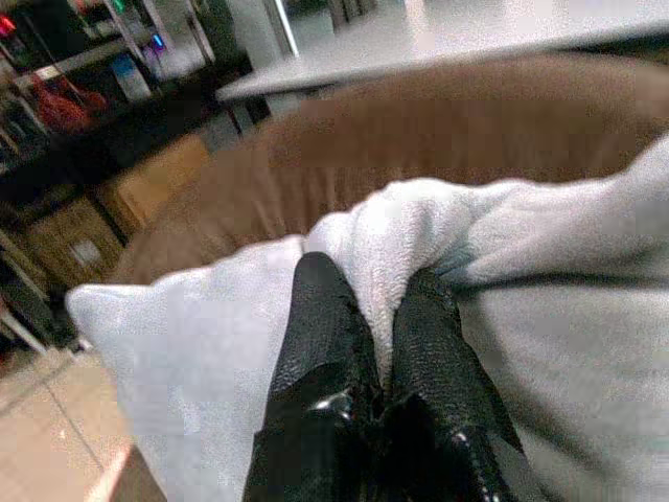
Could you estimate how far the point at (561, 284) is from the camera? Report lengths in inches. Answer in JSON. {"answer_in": 3.2}
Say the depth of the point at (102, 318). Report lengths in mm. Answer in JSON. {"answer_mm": 170}
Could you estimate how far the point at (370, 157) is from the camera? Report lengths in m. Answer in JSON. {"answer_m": 0.556}
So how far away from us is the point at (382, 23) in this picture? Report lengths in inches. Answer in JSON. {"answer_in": 41.7}
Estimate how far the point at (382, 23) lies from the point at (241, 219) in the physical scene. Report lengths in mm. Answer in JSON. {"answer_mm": 716}
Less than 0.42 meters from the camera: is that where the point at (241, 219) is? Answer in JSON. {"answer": false}
